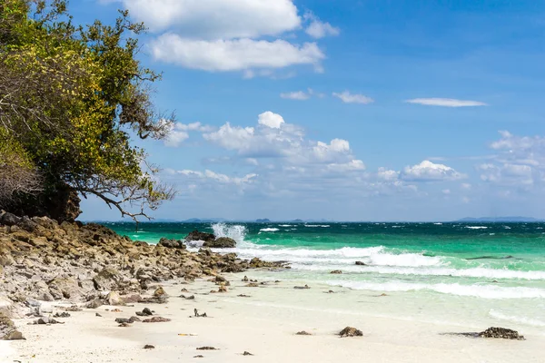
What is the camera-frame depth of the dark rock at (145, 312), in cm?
1202.0
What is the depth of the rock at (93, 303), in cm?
1273.4
